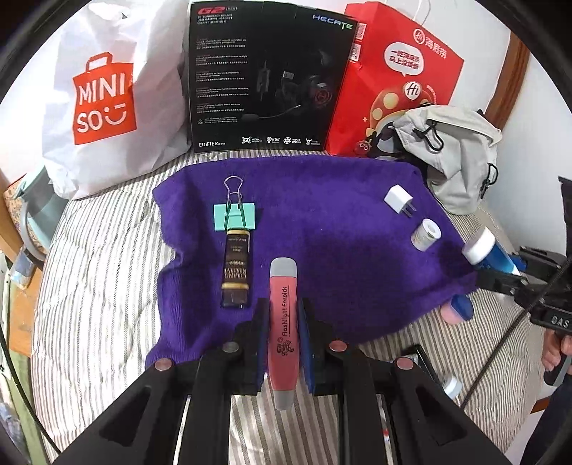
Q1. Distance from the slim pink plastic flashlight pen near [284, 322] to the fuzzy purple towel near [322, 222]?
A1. 15.2cm

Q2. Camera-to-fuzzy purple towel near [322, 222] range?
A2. 24.1cm

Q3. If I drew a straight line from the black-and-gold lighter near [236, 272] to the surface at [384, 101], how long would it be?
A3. 31.3cm

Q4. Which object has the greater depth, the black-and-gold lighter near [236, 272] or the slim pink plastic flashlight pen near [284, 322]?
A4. the black-and-gold lighter

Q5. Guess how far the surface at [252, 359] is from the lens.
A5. 7.4cm

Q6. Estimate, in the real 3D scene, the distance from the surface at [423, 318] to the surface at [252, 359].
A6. 20.5cm

